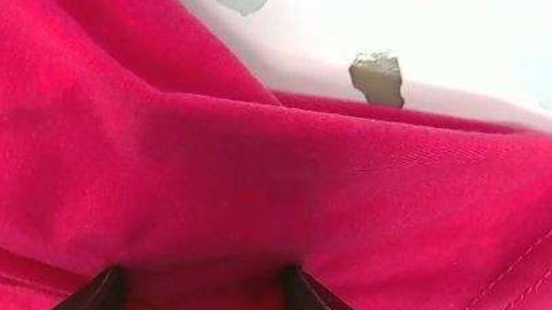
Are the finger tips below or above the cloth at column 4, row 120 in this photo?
Below.
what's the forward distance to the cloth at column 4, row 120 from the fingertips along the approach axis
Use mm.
13mm.
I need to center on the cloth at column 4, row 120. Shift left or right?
Left.
